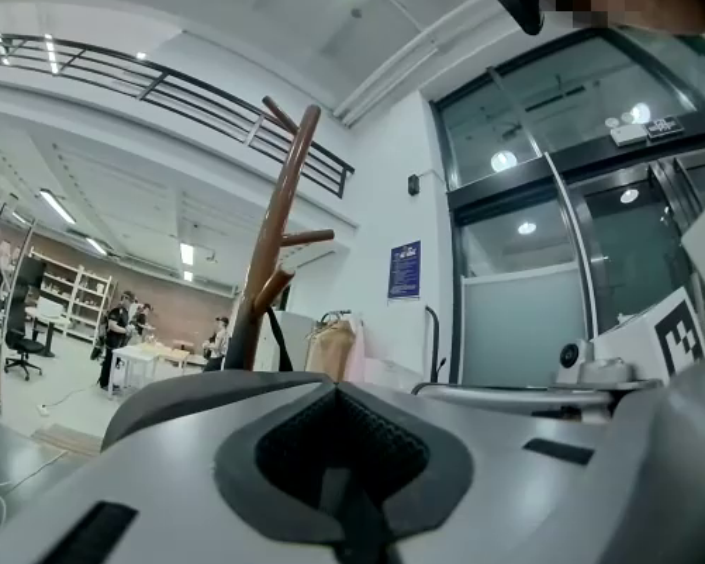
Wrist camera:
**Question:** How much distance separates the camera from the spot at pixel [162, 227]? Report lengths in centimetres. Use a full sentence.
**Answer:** Along the camera's viewing axis, the spot at pixel [162, 227] is 254 centimetres out.

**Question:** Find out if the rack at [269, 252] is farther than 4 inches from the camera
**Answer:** Yes.

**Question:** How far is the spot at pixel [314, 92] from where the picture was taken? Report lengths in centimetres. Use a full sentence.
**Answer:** In this image, the depth of the spot at pixel [314, 92] is roughly 269 centimetres.

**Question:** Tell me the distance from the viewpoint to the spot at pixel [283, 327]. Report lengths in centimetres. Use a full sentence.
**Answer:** In camera coordinates, the spot at pixel [283, 327] has a depth of 224 centimetres.

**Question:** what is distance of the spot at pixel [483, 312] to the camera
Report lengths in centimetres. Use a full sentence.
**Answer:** The spot at pixel [483, 312] is at a depth of 152 centimetres.

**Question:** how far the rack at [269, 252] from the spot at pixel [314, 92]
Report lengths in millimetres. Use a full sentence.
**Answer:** The spot at pixel [314, 92] lies at a distance from the rack at [269, 252] of about 3905 millimetres.

